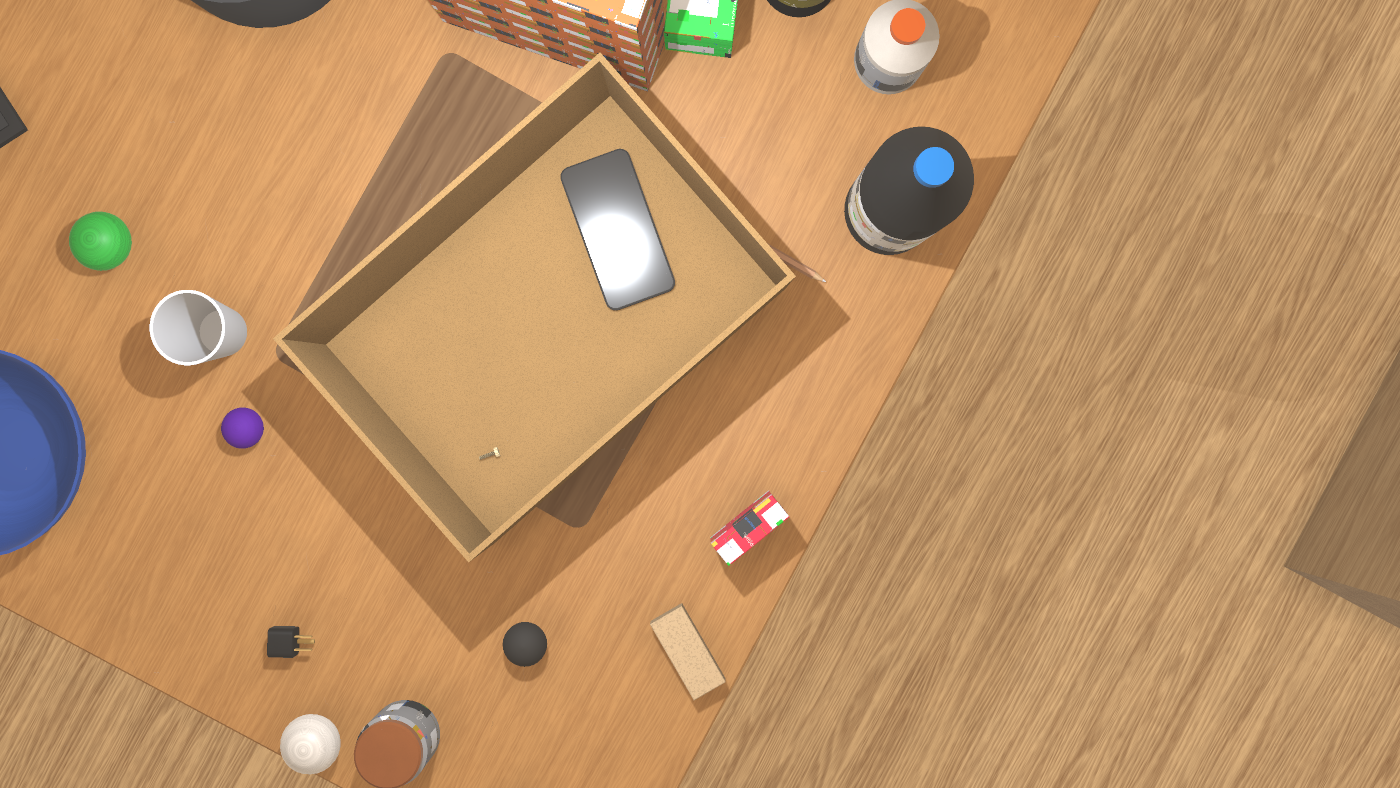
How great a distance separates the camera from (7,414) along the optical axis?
5.189 feet

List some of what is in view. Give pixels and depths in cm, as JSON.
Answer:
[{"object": "jar", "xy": [396, 744], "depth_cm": 148.6}, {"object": "cup", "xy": [195, 328], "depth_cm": 157.1}]

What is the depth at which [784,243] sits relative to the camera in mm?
1585

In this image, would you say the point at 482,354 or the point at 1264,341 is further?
the point at 1264,341

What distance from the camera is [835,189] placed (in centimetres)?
158.5

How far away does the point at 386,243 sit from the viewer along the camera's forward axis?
141.5 centimetres

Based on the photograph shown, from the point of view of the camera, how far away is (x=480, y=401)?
1582 mm

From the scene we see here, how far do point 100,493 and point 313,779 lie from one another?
1045 mm

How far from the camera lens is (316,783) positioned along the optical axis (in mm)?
2504

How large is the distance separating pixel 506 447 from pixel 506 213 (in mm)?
229

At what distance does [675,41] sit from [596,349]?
0.305 m

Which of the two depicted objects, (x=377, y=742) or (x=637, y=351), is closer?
(x=377, y=742)

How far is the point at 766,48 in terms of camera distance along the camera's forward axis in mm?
1585

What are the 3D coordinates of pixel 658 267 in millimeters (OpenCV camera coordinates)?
(-40, -123, 1573)

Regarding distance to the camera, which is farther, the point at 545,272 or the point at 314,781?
the point at 314,781

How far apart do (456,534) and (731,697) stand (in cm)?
115.8

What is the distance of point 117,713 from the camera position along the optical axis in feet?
8.216

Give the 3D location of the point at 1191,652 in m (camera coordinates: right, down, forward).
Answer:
(0.760, 0.400, 2.503)
